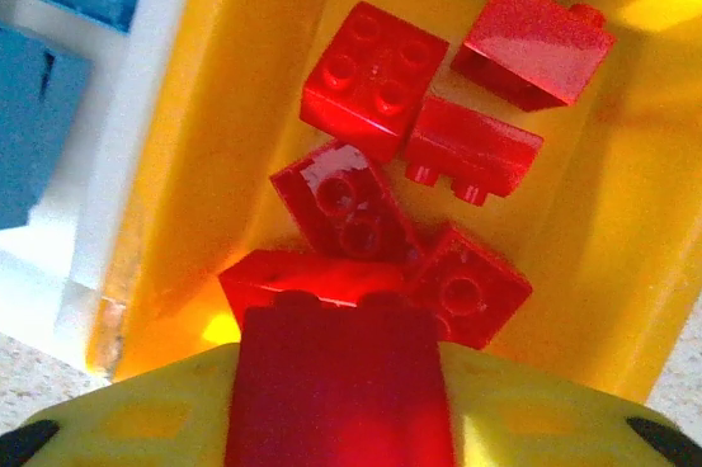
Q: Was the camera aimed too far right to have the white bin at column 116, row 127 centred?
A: yes
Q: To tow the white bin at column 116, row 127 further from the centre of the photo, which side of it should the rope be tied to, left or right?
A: left
